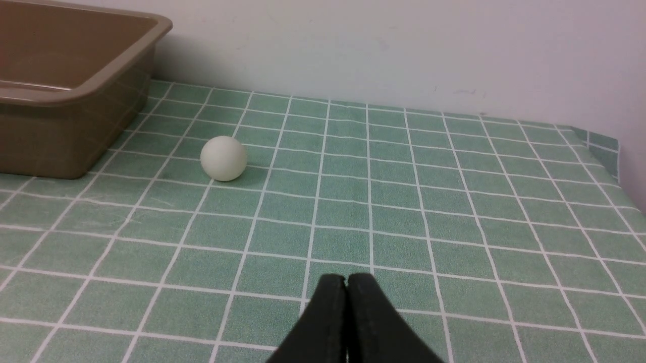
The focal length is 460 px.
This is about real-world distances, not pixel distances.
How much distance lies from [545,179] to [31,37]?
573 mm

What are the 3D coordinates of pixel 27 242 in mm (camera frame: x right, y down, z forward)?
(-219, 38, 330)

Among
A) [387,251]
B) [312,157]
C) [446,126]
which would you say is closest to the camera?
[387,251]

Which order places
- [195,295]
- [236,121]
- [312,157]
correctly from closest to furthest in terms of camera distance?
[195,295] → [312,157] → [236,121]

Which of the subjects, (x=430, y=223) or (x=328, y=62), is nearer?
(x=430, y=223)

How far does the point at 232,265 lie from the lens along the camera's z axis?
1.096 feet

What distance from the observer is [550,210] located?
1.432ft

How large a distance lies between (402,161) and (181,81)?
0.307 meters

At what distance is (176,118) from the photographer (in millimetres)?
509

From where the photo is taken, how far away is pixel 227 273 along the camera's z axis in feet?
1.072

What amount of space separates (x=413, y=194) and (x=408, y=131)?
5.19 inches

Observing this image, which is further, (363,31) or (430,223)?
(363,31)

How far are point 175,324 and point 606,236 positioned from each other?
36.7 cm

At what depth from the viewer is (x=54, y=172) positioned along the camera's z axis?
1.269 ft

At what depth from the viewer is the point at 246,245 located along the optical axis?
0.352 meters

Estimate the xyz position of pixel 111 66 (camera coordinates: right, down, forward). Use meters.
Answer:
(-0.181, -0.101, 0.378)

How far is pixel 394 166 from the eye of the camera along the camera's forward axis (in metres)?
0.475

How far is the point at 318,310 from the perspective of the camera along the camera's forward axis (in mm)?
94

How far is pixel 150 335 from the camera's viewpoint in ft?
0.915

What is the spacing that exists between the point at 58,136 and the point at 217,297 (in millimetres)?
186

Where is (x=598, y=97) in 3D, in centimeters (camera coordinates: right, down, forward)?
(33.2, -11.6, 57.6)

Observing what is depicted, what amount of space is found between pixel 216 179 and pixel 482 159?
0.286 metres

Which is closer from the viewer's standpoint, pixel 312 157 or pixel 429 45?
pixel 312 157
